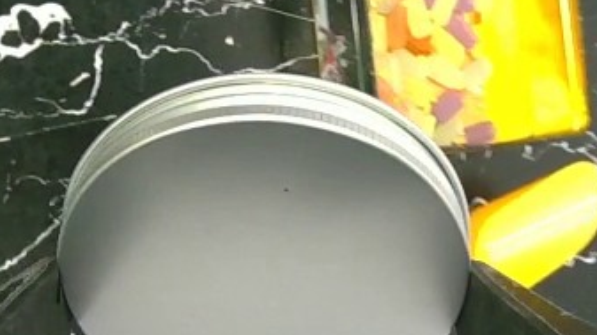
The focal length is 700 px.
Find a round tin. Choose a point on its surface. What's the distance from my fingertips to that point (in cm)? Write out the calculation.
Where the fingertips would meet: at (264, 275), depth ~ 14.9 cm
Round tin: at (263, 256), depth ~ 13.5 cm
Ahead = object depth - fingertip depth = 13.5 - 14.9 = -1.4 cm
Right of the fingertips ~ 0.0 cm
Down from the fingertips ~ -0.6 cm
Total distance = sqrt(ahead**2 + right**2 + down**2) = sqrt((-1.4)**2 + 0.0**2 + (-0.6)**2) = 1.5 cm
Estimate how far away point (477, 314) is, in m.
0.132
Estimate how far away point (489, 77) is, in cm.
47.7
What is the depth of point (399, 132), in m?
0.129
